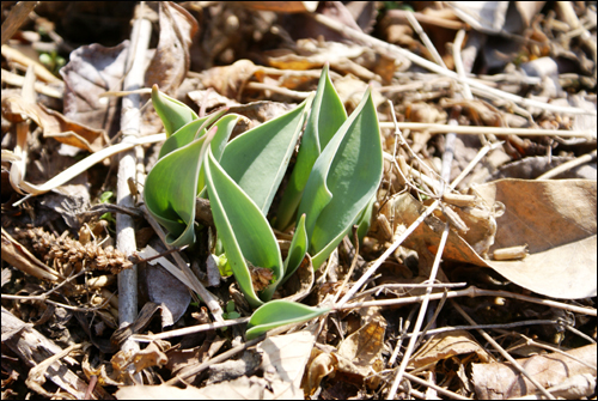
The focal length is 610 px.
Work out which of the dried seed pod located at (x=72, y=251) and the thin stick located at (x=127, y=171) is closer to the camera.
dried seed pod

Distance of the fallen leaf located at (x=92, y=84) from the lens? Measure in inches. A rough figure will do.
16

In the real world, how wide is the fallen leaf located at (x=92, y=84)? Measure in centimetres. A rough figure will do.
4

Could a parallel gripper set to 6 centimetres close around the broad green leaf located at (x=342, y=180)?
yes

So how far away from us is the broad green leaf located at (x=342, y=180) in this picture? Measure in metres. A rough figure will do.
0.32

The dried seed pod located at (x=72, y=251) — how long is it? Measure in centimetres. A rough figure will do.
6

